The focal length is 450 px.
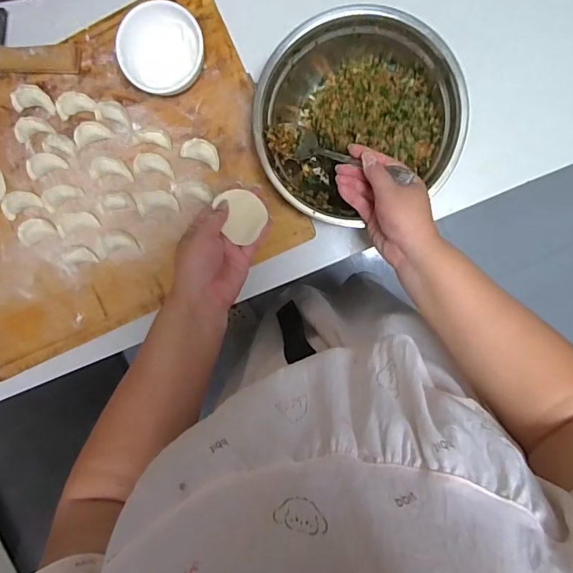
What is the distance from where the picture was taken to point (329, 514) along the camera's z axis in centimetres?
25.3

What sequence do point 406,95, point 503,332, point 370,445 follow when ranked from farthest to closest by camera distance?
point 406,95
point 503,332
point 370,445

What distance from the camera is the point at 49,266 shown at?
1.993 feet

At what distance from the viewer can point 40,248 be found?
0.600 m

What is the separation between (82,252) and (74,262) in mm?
26

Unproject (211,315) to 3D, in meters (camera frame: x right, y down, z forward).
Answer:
(-0.069, 0.027, 0.418)

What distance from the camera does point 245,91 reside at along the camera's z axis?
55.9 centimetres

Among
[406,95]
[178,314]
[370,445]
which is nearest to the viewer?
[370,445]

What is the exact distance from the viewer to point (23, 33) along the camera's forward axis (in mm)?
592

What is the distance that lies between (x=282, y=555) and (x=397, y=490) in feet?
0.233

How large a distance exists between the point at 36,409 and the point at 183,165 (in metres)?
0.537

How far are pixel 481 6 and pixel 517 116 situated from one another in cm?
14.3

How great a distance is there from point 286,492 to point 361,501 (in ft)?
0.153

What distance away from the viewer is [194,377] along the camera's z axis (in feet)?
1.318

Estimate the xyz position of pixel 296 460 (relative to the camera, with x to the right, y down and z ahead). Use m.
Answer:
(0.006, 0.106, 0.278)

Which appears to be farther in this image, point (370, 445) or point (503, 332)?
point (503, 332)

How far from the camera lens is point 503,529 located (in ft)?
0.721

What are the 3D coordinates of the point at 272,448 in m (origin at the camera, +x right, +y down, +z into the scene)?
(-0.009, 0.102, 0.286)

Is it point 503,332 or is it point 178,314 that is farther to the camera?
point 178,314

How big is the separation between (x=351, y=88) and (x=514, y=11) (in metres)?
0.234

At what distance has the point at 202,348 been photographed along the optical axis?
16.07 inches

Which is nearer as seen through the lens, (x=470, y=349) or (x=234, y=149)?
(x=470, y=349)

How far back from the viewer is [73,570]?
284mm
